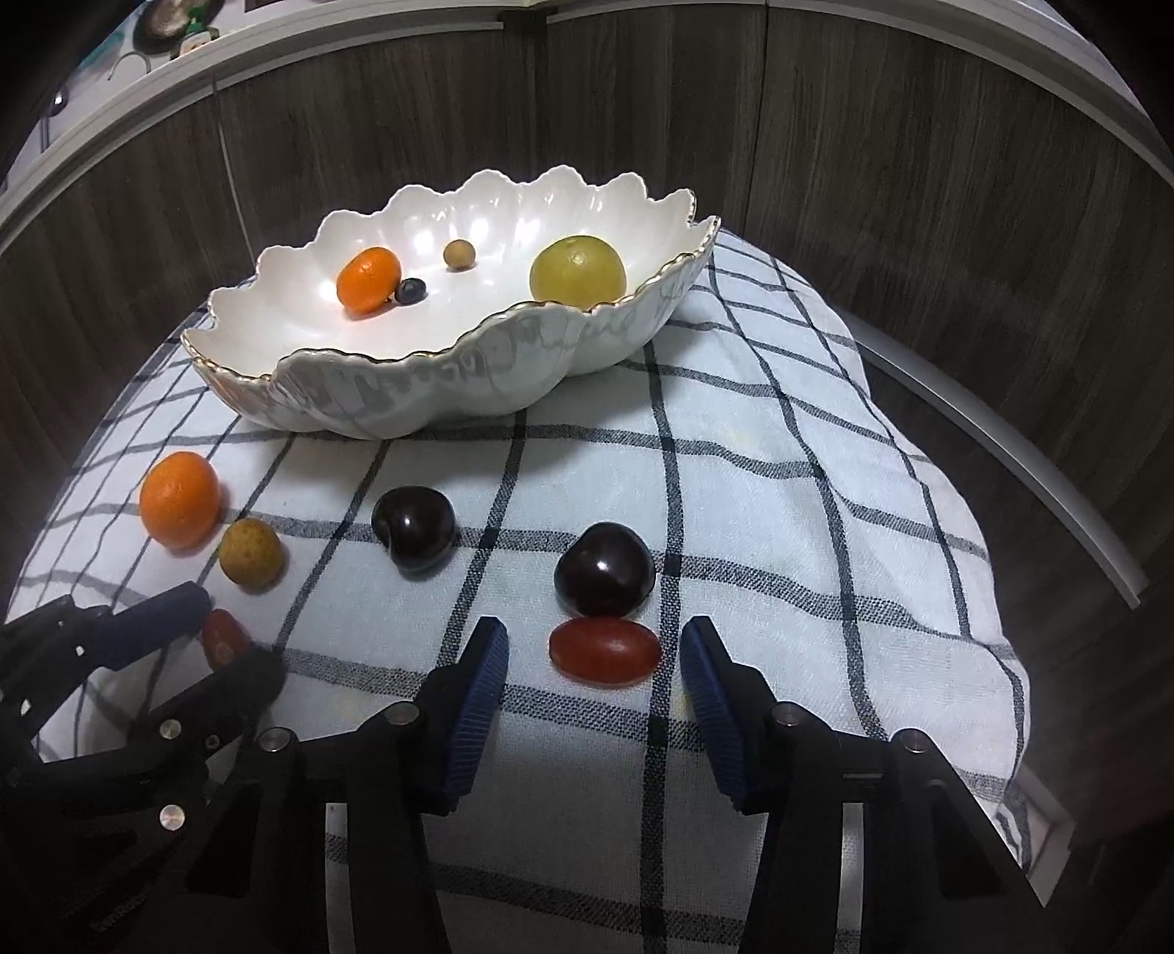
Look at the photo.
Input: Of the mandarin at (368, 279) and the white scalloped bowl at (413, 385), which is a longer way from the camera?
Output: The mandarin.
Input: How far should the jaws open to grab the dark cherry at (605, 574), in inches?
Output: Around 1.0 in.
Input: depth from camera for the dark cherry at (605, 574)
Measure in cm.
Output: Around 11.8 cm.
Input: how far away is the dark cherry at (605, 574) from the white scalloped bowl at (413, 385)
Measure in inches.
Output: Around 3.1 in.
